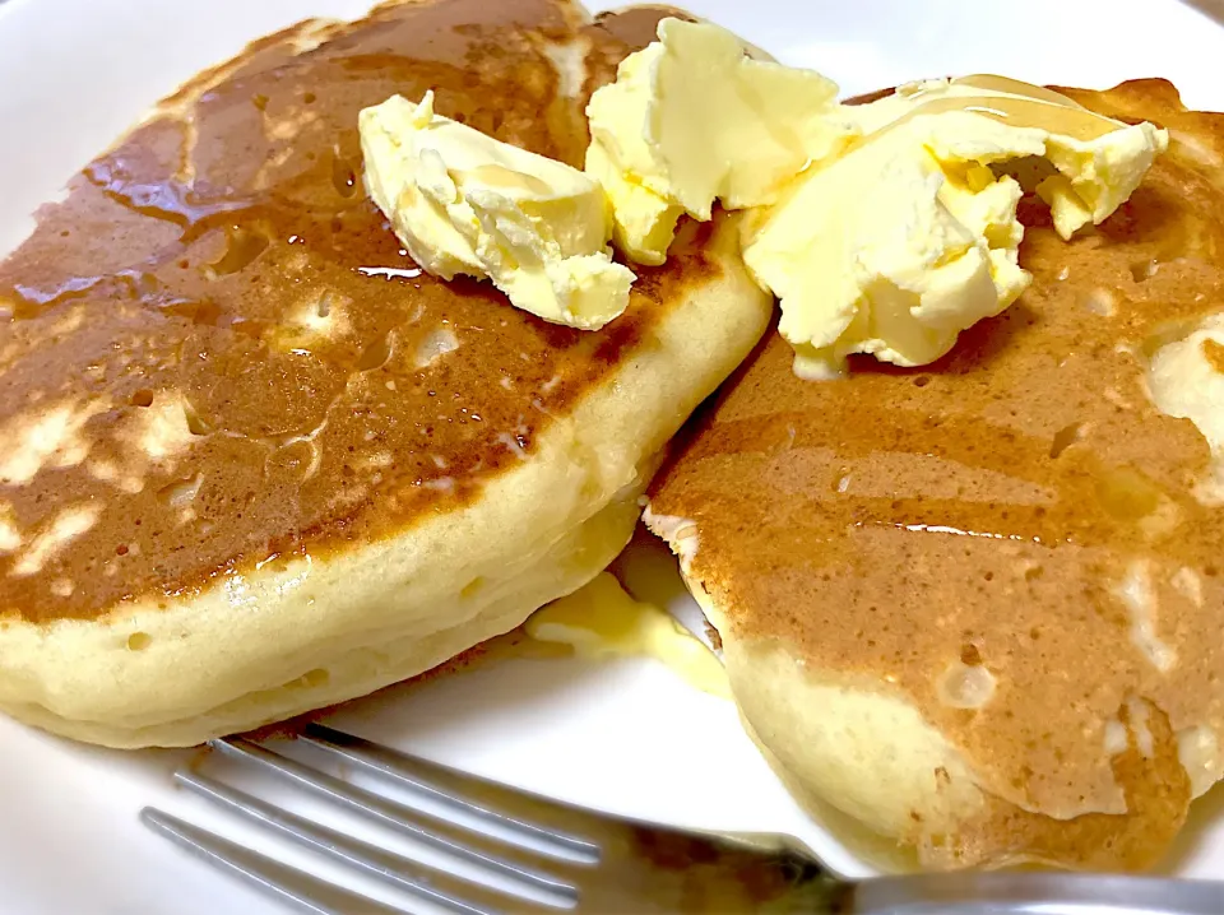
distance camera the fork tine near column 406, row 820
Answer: Around 0.171 m
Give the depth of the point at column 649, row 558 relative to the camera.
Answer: Around 0.193 m
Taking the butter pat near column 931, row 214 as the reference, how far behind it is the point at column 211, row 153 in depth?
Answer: Around 0.034 m
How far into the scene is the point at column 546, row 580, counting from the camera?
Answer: Around 0.179 m
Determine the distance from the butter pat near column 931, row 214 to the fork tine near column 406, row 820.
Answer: Around 0.084 m
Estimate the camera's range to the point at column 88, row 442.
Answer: Around 0.177 m
